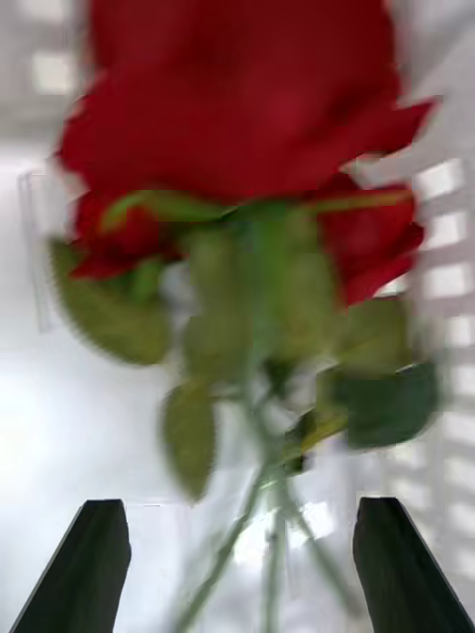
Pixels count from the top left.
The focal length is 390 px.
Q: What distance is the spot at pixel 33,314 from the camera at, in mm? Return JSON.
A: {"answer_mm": 188}
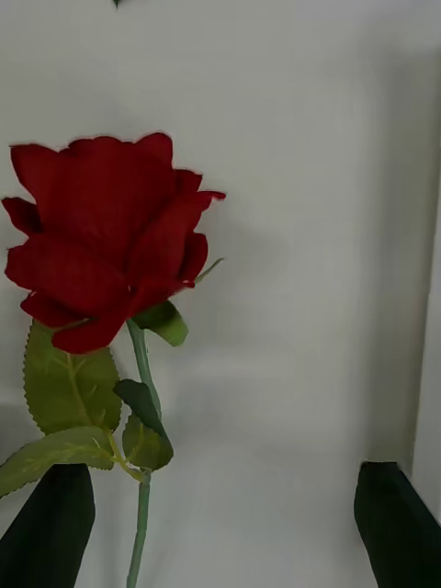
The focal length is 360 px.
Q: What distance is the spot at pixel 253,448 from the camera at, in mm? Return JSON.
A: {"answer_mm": 210}
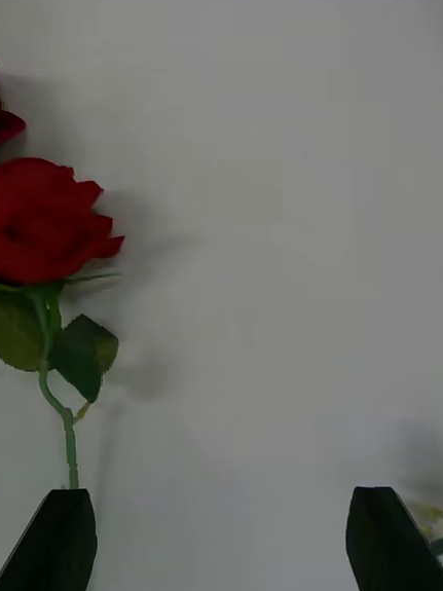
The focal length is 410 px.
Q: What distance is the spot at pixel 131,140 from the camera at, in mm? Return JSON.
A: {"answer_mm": 235}
